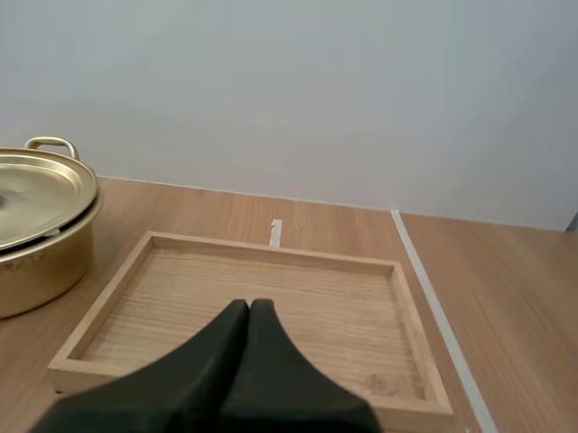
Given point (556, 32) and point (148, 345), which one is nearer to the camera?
point (148, 345)

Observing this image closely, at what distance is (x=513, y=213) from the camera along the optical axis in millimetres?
497

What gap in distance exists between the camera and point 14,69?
41.9 centimetres

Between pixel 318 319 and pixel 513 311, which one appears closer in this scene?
pixel 318 319

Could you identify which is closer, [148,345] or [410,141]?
[148,345]

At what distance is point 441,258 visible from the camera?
414mm

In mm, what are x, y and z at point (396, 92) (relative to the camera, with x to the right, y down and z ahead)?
(125, -153, 417)

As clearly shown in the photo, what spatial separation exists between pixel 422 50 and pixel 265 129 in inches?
8.04

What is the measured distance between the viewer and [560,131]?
0.434 m

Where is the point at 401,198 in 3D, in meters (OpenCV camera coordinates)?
(0.154, -0.031, 0.490)

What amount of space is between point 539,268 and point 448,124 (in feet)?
0.683

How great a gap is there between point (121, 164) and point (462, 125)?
1.483ft

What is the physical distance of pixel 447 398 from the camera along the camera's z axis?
25.9 centimetres

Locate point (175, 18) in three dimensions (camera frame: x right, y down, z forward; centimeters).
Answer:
(-12.8, -22.4, 38.5)

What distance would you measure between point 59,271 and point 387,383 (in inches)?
10.69

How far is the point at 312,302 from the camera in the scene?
1.038ft

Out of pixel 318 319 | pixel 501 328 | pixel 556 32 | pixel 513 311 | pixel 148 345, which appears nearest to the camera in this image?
pixel 148 345

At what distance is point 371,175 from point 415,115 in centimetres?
9.4

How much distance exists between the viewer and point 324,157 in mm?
464

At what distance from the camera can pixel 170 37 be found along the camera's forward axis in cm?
39.4

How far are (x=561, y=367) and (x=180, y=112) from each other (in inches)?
18.73

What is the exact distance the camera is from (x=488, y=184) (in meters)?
0.475

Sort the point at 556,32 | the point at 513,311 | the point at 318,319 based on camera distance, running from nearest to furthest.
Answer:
the point at 318,319
the point at 513,311
the point at 556,32
